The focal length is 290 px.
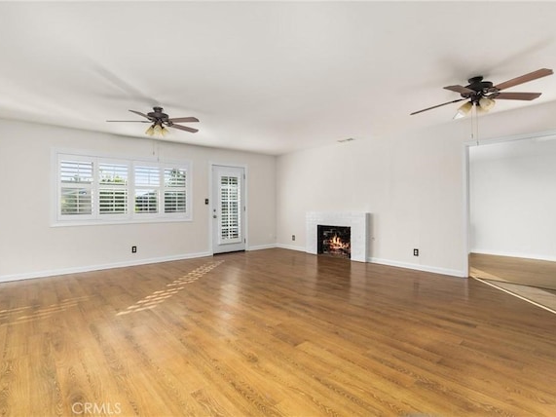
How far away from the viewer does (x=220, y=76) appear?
304 centimetres

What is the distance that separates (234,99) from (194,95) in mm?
507

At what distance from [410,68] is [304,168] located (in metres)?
4.47

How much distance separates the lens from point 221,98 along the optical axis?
367 centimetres

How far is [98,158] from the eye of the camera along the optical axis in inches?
204

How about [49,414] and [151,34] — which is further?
[151,34]

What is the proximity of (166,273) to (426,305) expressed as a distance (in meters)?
3.99

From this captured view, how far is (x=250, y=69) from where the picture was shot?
2.90m

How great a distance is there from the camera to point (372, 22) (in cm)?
221

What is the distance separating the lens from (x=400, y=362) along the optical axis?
2.19 m

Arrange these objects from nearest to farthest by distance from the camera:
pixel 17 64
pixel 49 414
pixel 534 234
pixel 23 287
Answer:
pixel 49 414 < pixel 17 64 < pixel 23 287 < pixel 534 234

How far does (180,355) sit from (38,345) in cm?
127

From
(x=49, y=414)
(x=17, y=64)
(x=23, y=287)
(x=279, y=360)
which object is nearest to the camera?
(x=49, y=414)

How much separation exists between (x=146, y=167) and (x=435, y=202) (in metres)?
5.54

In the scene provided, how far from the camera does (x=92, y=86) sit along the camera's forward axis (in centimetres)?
317

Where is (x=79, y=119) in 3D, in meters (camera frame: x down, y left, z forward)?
(-1.41, 3.14, 4.38)

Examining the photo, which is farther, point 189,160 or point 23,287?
point 189,160

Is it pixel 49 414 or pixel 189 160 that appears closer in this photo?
pixel 49 414

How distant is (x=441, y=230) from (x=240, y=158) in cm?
469

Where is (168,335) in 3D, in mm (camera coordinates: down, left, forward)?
(1164, 1002, 2575)

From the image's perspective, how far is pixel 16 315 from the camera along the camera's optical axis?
3004 mm

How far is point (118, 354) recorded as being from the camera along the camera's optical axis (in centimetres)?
223

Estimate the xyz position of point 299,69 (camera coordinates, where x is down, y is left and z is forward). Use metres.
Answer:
(-1.42, -0.21, 2.93)
